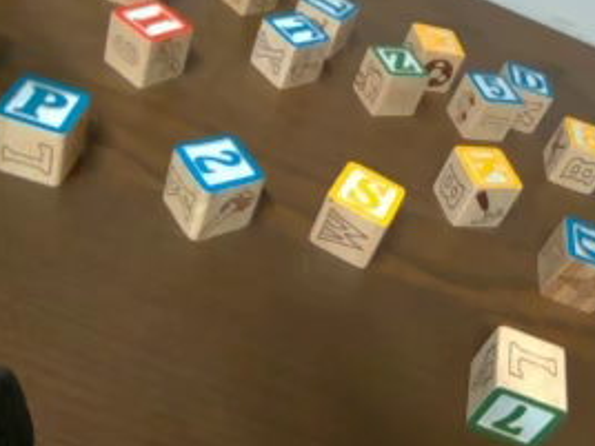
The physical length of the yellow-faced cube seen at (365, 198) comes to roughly four centimetres.
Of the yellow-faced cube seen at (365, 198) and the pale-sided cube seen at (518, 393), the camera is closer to the pale-sided cube.
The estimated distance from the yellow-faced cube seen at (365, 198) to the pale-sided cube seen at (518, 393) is ten centimetres.
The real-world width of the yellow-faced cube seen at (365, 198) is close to three centimetres.
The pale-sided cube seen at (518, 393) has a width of four centimetres.
